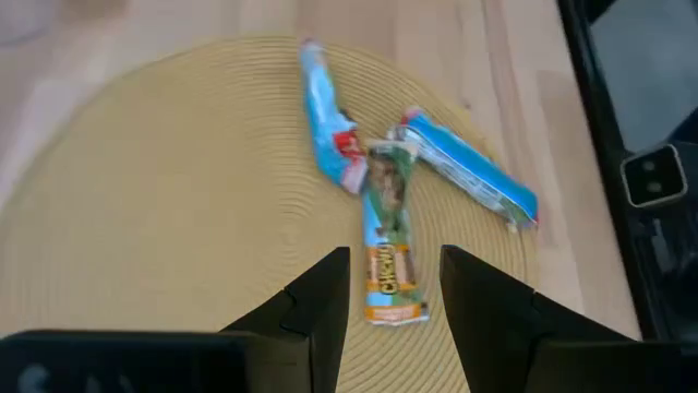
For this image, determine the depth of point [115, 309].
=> 8.6 inches
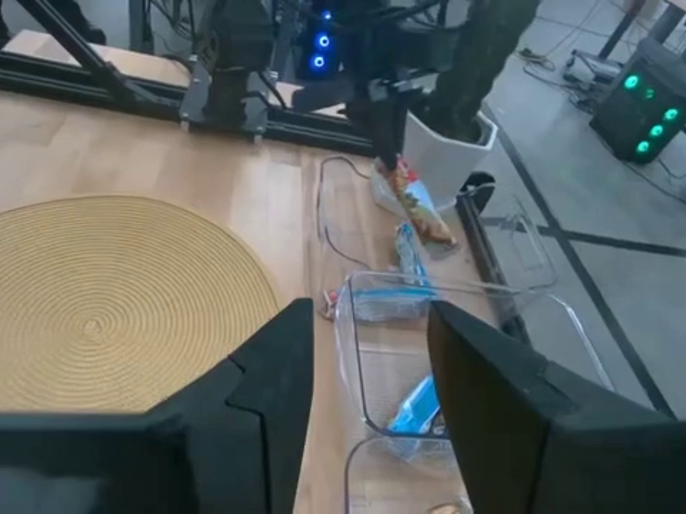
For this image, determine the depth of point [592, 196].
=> 108.2 inches
